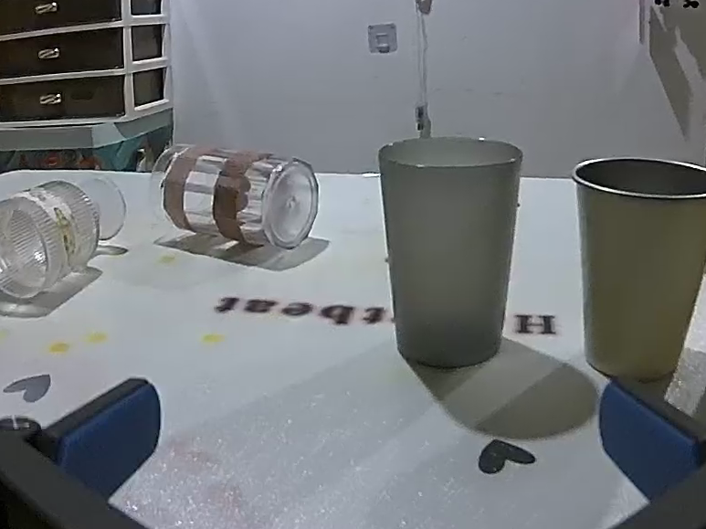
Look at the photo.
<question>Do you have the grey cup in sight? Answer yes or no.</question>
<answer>yes</answer>
